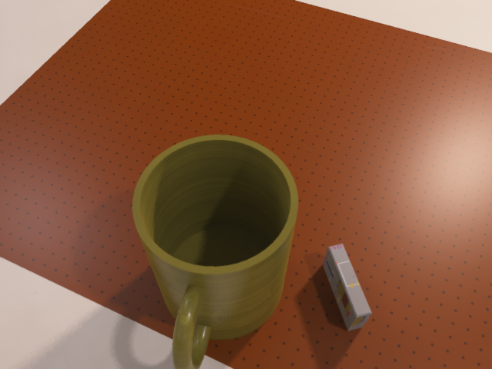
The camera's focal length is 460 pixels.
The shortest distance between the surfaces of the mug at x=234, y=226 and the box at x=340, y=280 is 3 cm.
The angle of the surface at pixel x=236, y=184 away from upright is 0°.
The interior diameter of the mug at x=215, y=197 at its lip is 8 cm.
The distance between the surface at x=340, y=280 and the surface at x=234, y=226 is 9 cm.
